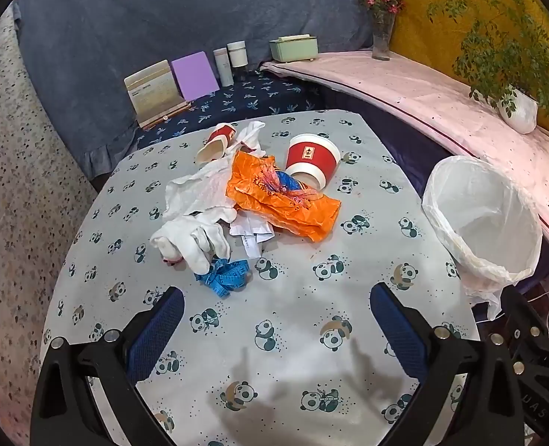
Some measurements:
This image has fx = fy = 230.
the large red paper cup at x=312, y=158 observed depth:
314 mm
distance from camera to the small red cup at x=216, y=141:
365 mm
